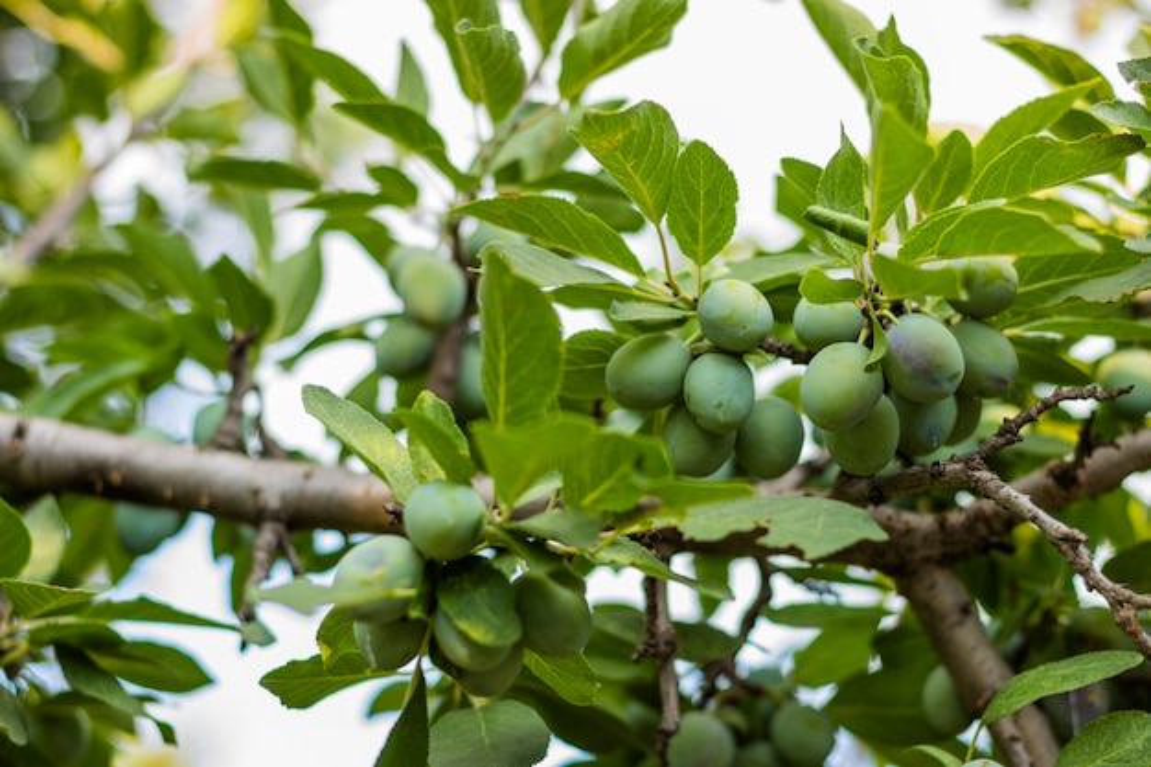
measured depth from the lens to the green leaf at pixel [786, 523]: 645 mm.
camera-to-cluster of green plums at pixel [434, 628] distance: 650 mm.
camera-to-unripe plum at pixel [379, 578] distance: 631 mm.
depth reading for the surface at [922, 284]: 675 mm.
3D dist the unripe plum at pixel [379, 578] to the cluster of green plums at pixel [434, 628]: 33 mm.
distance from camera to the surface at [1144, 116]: 756 mm.
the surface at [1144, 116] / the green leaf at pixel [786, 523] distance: 254 mm.
